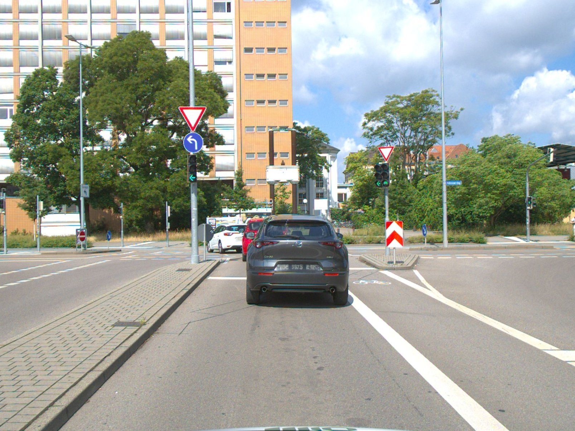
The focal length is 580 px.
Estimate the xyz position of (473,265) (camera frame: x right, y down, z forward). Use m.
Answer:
(5.75, 1.48, 17.98)

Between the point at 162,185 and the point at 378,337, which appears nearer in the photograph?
the point at 378,337

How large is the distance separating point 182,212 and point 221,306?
53.5 metres

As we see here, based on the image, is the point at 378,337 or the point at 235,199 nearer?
the point at 378,337

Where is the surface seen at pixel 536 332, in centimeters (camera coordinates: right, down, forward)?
(338, 151, 792)

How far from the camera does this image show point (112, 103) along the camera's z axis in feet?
175

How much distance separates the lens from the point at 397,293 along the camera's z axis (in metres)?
11.7

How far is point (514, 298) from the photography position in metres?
11.2

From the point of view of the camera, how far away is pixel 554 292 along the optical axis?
40.0 ft

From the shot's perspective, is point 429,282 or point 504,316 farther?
point 429,282

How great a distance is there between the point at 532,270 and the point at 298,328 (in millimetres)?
10565

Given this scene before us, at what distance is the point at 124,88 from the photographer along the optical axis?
55637 millimetres

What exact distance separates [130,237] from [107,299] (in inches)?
1903

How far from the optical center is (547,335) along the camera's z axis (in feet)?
25.4

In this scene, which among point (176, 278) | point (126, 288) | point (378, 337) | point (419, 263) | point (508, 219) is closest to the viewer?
point (378, 337)

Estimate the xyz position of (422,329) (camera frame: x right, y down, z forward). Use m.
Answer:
(1.87, 1.51, 8.05)

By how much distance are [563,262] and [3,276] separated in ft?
55.8

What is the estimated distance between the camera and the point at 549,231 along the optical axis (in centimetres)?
4819

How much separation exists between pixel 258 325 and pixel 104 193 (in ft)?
159

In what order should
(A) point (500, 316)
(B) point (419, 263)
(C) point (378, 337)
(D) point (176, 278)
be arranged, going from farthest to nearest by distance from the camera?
(B) point (419, 263)
(D) point (176, 278)
(A) point (500, 316)
(C) point (378, 337)

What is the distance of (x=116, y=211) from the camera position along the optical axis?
56.4 m

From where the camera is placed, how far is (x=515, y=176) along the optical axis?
1799 inches

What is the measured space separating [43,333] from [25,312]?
2.84 meters
